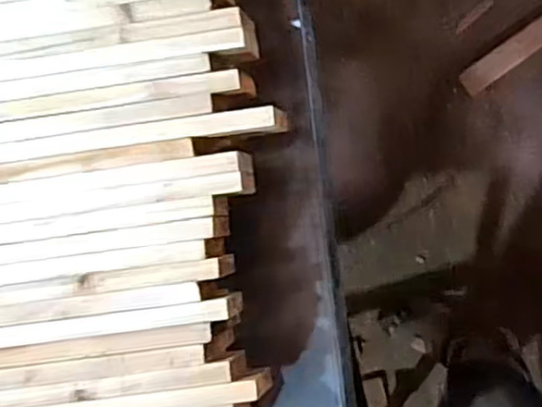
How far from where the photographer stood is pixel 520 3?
47.62 inches

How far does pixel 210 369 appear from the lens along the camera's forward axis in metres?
0.59

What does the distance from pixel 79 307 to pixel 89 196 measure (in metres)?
0.10

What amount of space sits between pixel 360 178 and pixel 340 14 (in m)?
0.34

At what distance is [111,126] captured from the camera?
0.63 m

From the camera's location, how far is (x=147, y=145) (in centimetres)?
62.0

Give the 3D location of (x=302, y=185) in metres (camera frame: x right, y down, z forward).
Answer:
(0.035, -0.019, 0.656)

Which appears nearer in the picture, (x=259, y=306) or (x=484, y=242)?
(x=259, y=306)

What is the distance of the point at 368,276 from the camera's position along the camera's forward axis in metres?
1.28

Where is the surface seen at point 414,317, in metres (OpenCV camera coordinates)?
(0.291, 0.229, 1.255)

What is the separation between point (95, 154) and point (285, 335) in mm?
253

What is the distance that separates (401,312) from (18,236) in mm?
812

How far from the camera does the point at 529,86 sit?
1.19 metres

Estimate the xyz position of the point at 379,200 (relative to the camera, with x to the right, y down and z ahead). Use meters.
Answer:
(0.235, -0.007, 1.331)

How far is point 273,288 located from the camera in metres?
0.66

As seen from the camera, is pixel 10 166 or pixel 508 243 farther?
pixel 508 243

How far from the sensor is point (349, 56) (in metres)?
1.31

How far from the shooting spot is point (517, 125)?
1.19m

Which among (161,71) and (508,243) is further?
(508,243)

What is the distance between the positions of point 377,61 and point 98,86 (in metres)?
0.80

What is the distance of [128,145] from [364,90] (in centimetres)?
78.5
